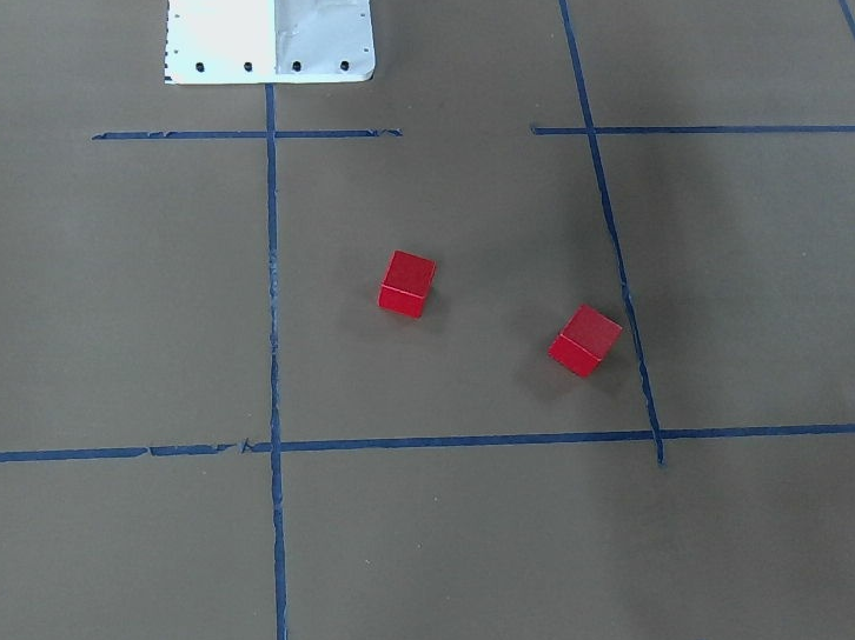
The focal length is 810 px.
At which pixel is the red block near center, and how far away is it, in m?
(406, 285), 0.862 m
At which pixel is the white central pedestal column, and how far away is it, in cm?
(249, 0), 100.2 cm
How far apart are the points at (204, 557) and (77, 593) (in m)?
0.123
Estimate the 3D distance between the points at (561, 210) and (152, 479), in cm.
56.3
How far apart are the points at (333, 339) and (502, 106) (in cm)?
39.3
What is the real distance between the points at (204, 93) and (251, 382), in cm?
39.7
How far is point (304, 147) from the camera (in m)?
0.992
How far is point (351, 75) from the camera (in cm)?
102.9
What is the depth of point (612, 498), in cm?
83.1
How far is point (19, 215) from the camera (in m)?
0.933
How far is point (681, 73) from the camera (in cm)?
106.6
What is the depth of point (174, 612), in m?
0.768
